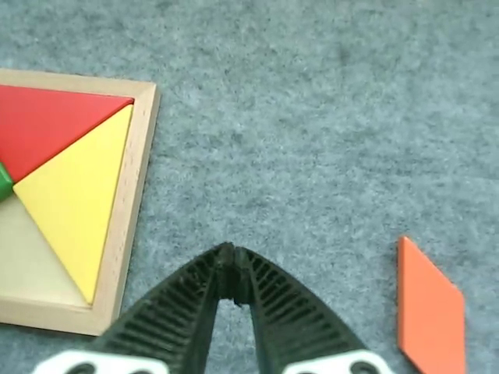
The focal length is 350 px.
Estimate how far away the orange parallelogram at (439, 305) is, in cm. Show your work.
Physical size ≈ 2.7 cm
Opposite edges: (398, 305), (464, 305)
Apparent size = 464 - 398 = 66 px
Depth = focal length × physical size / apparent size = 350 × 2.7 / 66 = 14.3 cm
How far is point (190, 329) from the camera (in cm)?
8.5
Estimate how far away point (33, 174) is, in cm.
16.7
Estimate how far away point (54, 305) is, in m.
0.157
